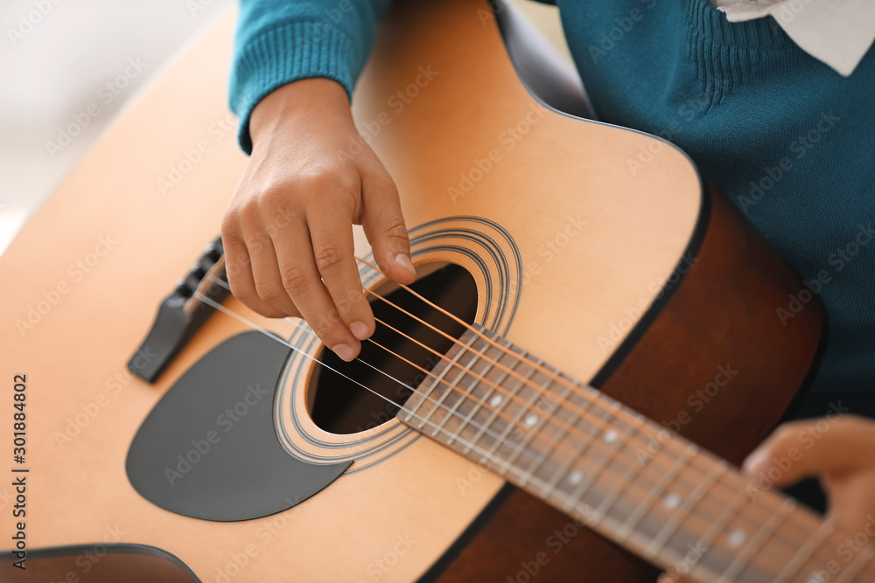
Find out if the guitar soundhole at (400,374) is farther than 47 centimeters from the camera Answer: no
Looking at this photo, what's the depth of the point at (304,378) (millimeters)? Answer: 363 millimeters
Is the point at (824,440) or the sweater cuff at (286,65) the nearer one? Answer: the point at (824,440)
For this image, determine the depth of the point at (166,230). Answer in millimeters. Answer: 459 millimeters
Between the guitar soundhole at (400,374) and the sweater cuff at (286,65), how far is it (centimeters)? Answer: 17.9 centimeters
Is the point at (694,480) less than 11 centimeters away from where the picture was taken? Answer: no
